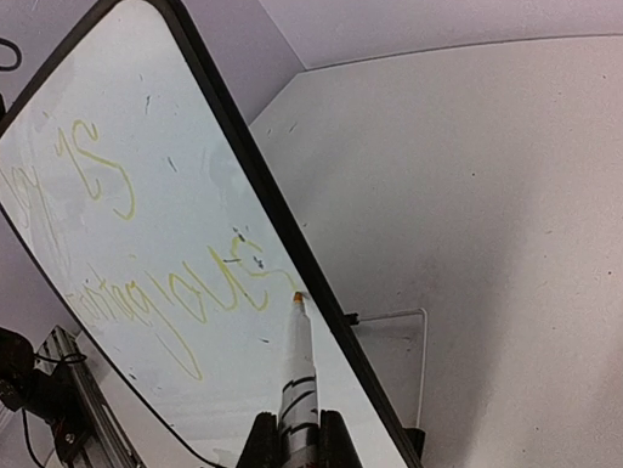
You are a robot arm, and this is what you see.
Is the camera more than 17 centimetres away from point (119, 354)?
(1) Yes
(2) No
1
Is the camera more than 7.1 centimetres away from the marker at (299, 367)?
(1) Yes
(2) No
1
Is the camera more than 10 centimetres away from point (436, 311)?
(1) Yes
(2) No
1
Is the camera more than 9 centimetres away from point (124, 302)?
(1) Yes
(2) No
1
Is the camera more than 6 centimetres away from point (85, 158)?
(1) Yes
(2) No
1
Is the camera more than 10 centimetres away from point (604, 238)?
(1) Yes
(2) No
1
